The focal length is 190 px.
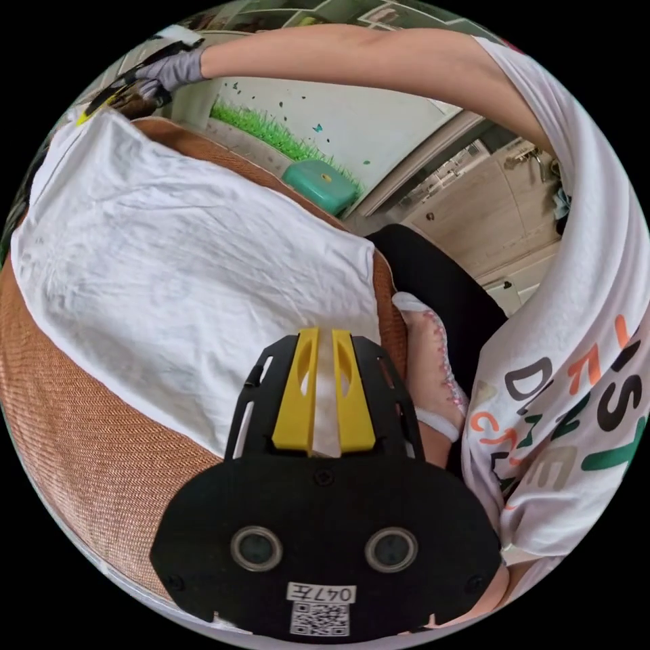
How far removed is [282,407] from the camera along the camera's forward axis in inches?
2.93

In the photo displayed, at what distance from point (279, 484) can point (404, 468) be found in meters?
0.04

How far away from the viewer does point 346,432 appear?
67mm

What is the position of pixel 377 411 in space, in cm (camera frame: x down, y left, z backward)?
(3.3, -2.1, -7.4)

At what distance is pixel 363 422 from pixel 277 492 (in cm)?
4.2

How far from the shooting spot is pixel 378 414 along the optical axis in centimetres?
7.3

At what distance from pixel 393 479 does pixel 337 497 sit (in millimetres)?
18

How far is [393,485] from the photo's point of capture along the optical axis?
44 millimetres

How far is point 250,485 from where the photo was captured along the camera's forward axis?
1.67 inches

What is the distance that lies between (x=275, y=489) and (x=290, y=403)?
1.46 inches

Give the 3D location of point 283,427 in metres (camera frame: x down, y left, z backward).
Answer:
(0.037, 0.017, -0.067)

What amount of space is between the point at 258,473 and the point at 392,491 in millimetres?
40

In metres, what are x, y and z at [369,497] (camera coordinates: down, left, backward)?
(0.047, -0.012, -0.041)

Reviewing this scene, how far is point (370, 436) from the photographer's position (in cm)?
6.5

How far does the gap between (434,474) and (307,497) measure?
40 millimetres

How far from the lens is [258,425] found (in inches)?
2.63

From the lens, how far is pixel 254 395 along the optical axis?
78 mm

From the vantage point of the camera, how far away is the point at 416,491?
1.61 inches
